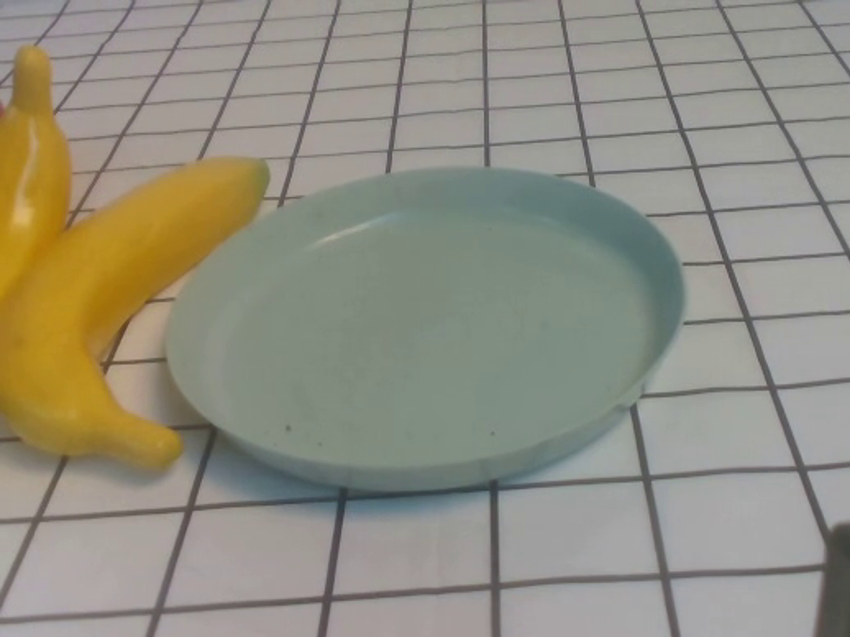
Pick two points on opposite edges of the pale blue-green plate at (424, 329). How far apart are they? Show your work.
True size ≈ 18.0 cm
Opposite edges: (169, 329), (676, 329)
Size in pixels = 676 - 169 = 507 px
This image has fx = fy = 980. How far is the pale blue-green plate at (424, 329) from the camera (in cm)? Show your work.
Depth = focal length · true size / size in pixels = 980 · 18.0 / 507 = 34.8 cm
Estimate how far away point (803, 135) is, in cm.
48.6
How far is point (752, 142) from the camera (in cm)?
48.2
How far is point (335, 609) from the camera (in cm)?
27.7
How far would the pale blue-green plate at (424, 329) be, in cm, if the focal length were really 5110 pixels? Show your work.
Depth = focal length · true size / size in pixels = 5110 · 18.0 / 507 = 181.4 cm
